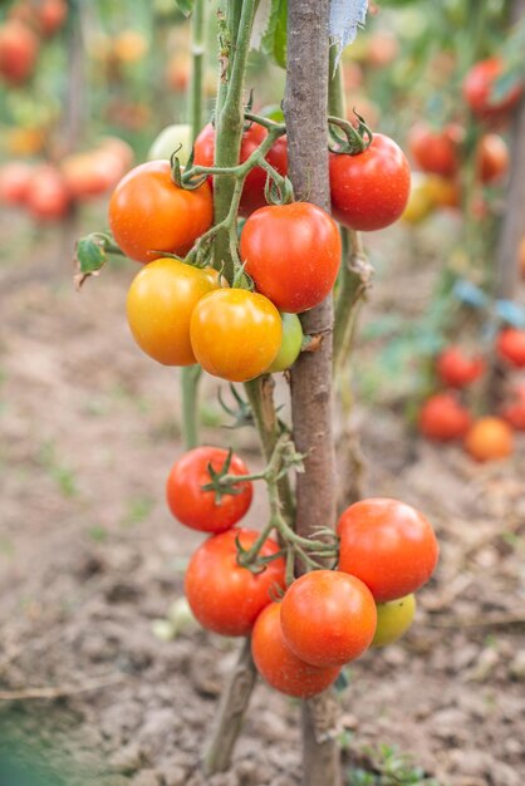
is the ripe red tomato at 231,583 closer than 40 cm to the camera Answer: no
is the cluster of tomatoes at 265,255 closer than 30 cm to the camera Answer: no
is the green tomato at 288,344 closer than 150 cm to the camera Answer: yes
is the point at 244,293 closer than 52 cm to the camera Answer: no
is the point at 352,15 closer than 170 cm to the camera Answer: yes
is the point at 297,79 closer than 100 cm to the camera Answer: yes
